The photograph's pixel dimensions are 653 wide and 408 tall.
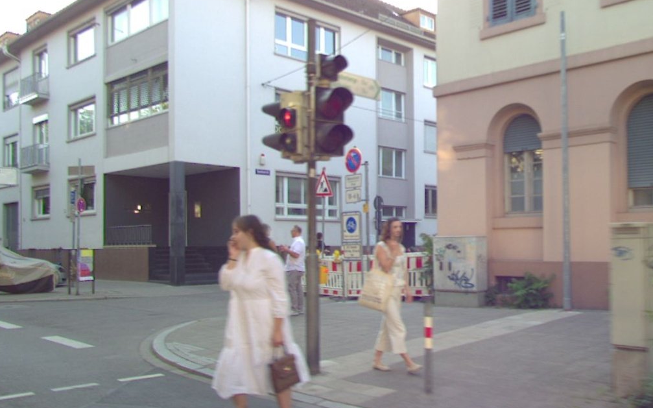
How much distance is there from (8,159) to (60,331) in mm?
25643

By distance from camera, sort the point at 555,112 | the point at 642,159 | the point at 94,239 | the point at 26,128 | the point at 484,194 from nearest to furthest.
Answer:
the point at 642,159, the point at 555,112, the point at 484,194, the point at 94,239, the point at 26,128

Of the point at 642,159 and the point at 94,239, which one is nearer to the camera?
the point at 642,159

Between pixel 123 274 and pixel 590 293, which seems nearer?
pixel 590 293

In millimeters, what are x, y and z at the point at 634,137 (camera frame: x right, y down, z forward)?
(5527, -1167, 11065)

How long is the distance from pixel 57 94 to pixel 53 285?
12.7m

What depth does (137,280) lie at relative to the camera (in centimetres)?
2396

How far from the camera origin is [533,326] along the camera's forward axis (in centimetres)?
1073

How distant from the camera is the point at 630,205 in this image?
36.3ft

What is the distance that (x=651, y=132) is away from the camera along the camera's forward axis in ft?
35.7

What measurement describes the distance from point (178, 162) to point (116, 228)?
5.71 m

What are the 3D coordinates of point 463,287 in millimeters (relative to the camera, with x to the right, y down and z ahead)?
(2751, 1620, 12654)

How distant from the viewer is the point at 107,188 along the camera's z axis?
26.3 m

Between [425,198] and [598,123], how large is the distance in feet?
63.2

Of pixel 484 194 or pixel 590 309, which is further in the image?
pixel 484 194

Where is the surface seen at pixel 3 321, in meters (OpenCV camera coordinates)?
(-6.79, 2.46, 14.68)

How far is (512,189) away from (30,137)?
2608 centimetres

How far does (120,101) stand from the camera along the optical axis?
25.9 metres

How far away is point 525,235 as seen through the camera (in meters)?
12.4

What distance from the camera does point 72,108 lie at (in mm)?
28822

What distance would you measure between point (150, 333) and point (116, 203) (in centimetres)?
1520

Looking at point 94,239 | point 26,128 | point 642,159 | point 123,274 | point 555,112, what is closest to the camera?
point 642,159

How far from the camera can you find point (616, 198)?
36.0 ft
